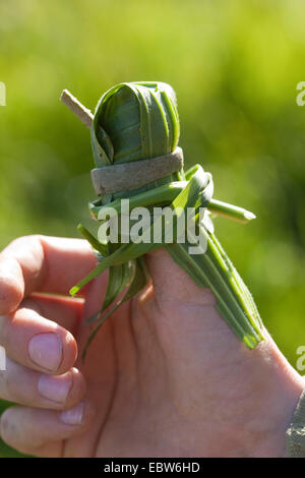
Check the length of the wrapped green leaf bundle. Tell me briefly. Estimated 3.5 in.
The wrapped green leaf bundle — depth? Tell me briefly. Around 11.0 in.
